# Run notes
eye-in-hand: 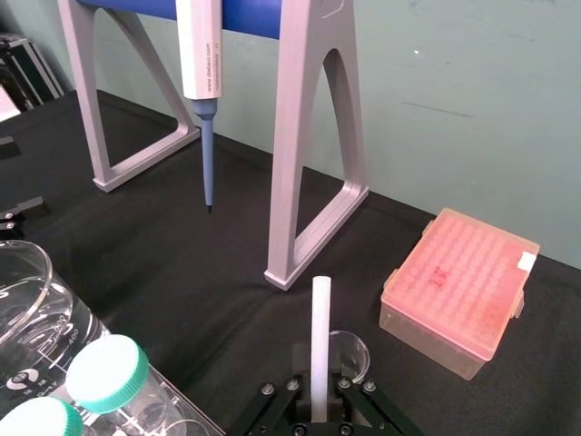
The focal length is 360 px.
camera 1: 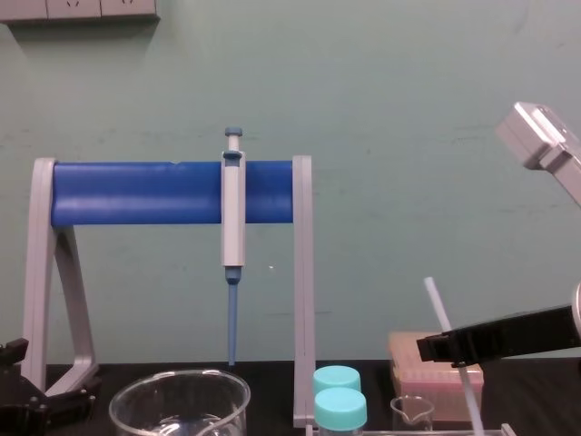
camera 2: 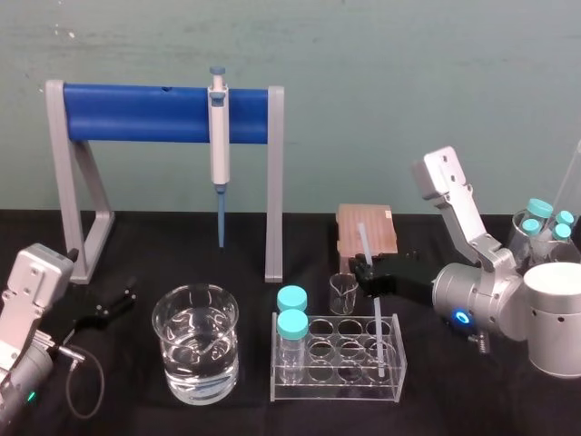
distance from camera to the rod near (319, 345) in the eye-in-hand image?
Measured from the camera, the rod near (319, 345) in the eye-in-hand image is 14.6 centimetres away.
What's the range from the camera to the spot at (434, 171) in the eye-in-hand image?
The distance from the camera to the spot at (434, 171) in the eye-in-hand image is 67.9 centimetres.
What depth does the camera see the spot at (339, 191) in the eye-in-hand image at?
Relative to the camera, the spot at (339, 191) in the eye-in-hand image sits at a depth of 40.9 centimetres.
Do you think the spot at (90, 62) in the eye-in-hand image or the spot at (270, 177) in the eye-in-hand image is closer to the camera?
Of the two, the spot at (90, 62) in the eye-in-hand image and the spot at (270, 177) in the eye-in-hand image, the one nearest the camera is the spot at (90, 62) in the eye-in-hand image.
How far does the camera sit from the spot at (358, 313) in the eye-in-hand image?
The spot at (358, 313) in the eye-in-hand image lies at roughly 31.6 centimetres from the camera.
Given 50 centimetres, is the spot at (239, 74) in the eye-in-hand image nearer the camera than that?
No
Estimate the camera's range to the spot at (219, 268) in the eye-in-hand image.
The spot at (219, 268) in the eye-in-hand image has a depth from the camera of 36.1 centimetres.
